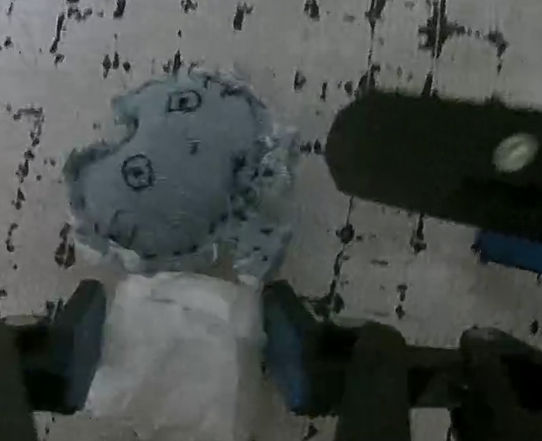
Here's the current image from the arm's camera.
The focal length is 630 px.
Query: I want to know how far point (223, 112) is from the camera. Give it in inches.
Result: 6.4
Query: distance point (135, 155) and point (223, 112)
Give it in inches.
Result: 1.0
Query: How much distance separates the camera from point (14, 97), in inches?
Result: 7.3
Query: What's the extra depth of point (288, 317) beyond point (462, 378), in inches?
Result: 1.1
